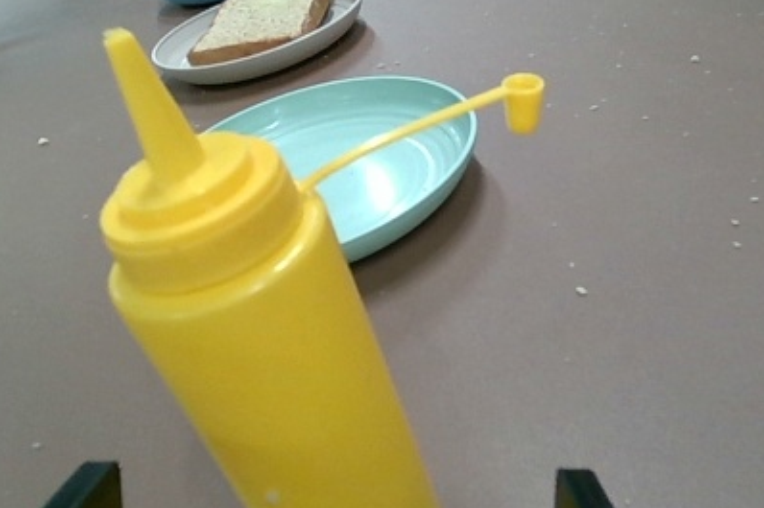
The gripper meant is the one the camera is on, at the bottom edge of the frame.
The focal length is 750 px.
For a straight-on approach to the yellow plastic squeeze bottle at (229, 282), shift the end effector 0.8 in to the left and 2.0 in up.
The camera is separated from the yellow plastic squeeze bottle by 5.4 in.
